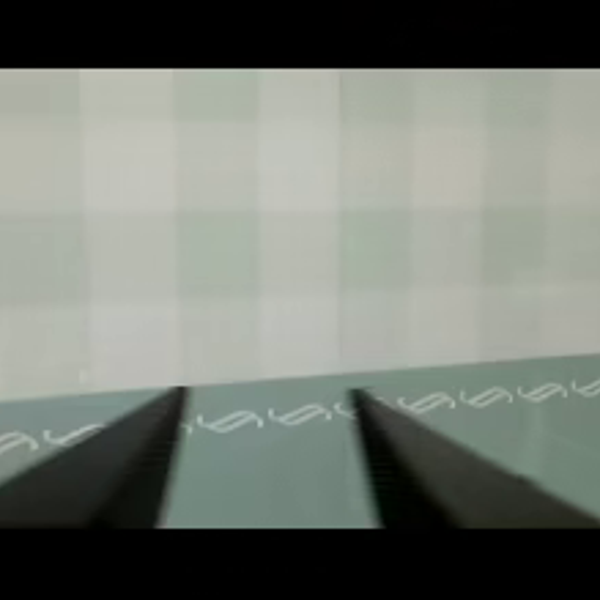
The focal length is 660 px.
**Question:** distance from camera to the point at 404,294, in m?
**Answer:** about 0.332 m

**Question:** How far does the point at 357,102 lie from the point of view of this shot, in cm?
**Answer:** about 31.2 cm

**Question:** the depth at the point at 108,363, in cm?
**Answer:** about 29.4 cm

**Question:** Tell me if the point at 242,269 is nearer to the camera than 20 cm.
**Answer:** no

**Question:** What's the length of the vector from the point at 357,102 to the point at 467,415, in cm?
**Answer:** about 17.0 cm

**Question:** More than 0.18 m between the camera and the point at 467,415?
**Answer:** yes

